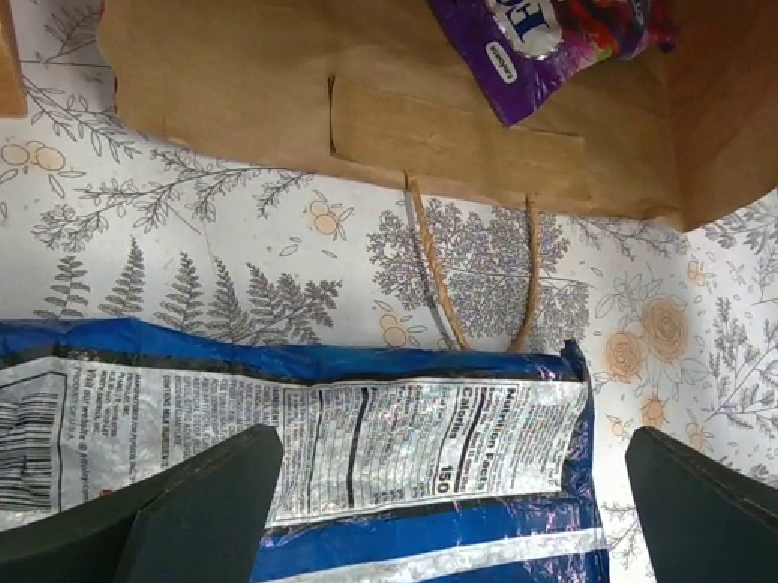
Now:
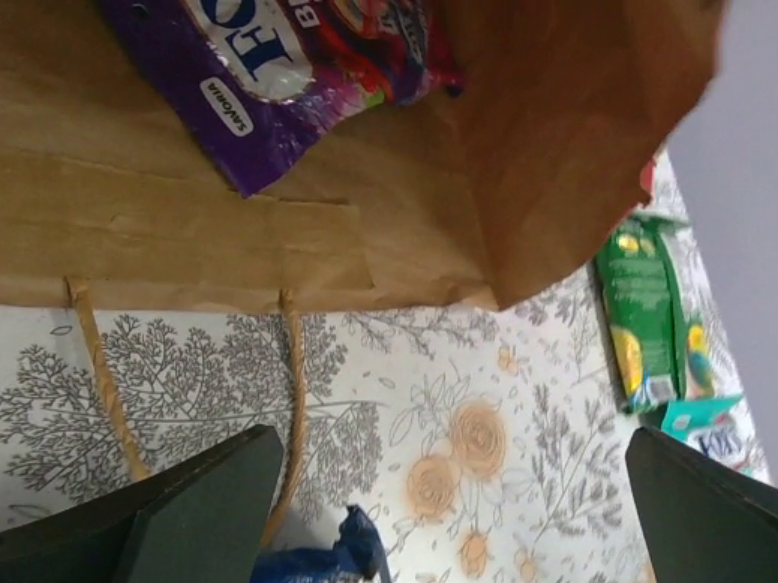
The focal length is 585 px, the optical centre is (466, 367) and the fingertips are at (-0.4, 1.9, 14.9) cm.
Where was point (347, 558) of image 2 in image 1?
[567, 365]
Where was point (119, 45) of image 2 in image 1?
[438, 24]
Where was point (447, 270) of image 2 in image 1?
[645, 194]
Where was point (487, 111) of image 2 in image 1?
[692, 62]
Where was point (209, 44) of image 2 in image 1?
[494, 18]
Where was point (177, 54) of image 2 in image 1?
[473, 27]
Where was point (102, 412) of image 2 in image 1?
[420, 256]
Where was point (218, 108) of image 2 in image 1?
[495, 63]
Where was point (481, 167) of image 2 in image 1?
[683, 112]
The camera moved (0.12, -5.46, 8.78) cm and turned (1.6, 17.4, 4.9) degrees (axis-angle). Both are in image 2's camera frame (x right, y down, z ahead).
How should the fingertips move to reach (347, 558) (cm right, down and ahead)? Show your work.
Same point in image 1: (567, 365)
Lens distortion: small
Without the rotation = (567, 365) rotated by (-1.6, -17.4, -4.9) degrees = (388, 380)
Shift in y = 380 - 558 = -178 px
Pixels from centre = 380 - 367 = 13 px
Depth = (focal length · move down - pixels from centre · move ahead) / shift = (585 · (-5.46) - 13 · 8.78) / (-178) = (-3194.1 - 114.14) / (-178) = -3308.24 / (-178) = 18.6 cm
Right of the camera = (x - centre x) · depth / focal length = (347 - 466) · 18.6 / 585 = -3.8 cm
Down from the camera = (y - centre y) · depth / focal length = (558 - 367) · 18.6 / 585 = 6.1 cm
Offset = (right, down, depth) - fingertips = (-3.8, 6.1, 18.6) - (-0.4, 1.9, 14.9) = (-3.4, 4.2, 3.7) cm
Would closing now pinch that exact spot? no
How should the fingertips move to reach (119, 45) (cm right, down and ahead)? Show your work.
Same point in image 1: (438, 24)
Lens distortion: small
Without the rotation = (438, 24) rotated by (-1.6, -17.4, -4.9) degrees = (222, 34)
Shift in x = 222 - 119 = 103 px
Pixels from centre = 222 - 466 = -244 px
Depth = (focal length · move right - pixels from centre · move ahead) / shift = (585 · 0.12 - (-244) · 8.78) / 103 = (70.2 - (-2142.32)) / 103 = 2212.52 / 103 = 21.5 cm
Right of the camera ≈ -13.0 cm
Down from the camera ≈ -12.0 cm
Offset = (right, down, depth) - fingertips = (-13.0, -12.0, 21.5) - (-0.4, 1.9, 14.9) = (-12.6, -13.9, 6.6) cm
Would closing now pinch that exact spot? no
